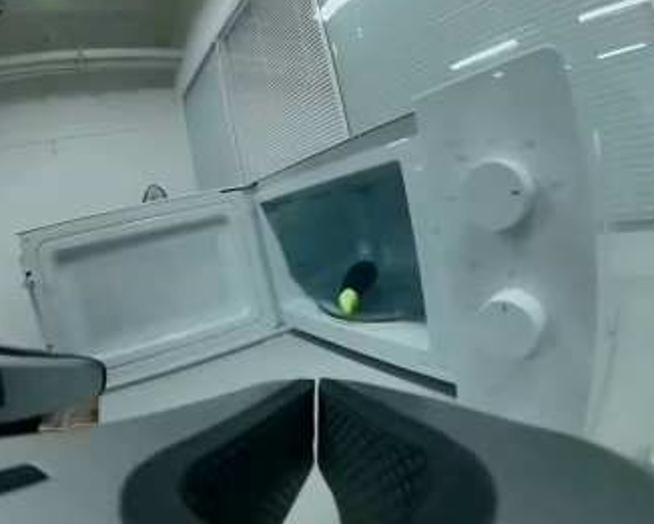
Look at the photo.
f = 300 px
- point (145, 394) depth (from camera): 36.1 cm
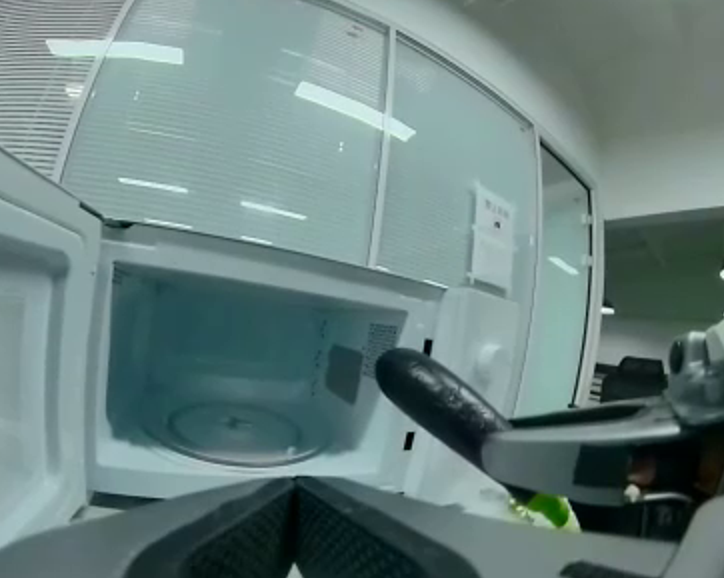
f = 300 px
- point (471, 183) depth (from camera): 143.6 cm
